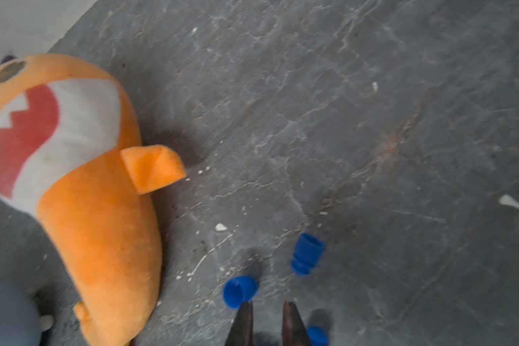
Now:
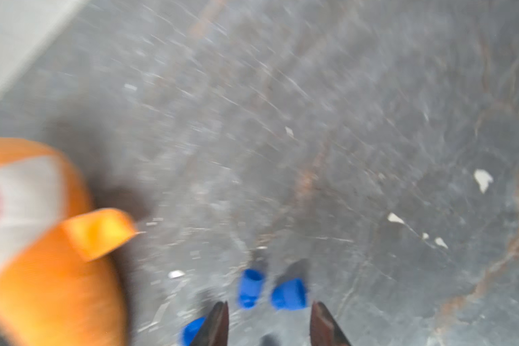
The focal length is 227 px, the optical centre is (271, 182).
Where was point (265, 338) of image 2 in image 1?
[316, 313]
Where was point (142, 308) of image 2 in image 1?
[182, 255]
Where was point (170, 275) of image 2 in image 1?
[214, 228]
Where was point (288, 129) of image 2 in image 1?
[374, 83]
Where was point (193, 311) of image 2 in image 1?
[236, 269]
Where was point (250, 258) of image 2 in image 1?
[308, 222]
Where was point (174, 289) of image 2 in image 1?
[217, 242]
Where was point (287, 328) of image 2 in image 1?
[343, 307]
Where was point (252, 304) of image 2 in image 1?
[305, 272]
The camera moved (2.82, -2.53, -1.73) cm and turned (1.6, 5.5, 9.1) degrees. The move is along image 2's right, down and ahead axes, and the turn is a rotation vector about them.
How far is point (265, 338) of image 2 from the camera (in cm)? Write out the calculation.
In image 1: (316, 313)
Lens distortion: small, but non-square pixels can throw off triangulation
Depth ≈ 14.9 cm
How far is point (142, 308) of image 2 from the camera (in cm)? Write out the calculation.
In image 1: (182, 255)
Lens distortion: small, but non-square pixels can throw off triangulation
Depth ≈ 18.4 cm
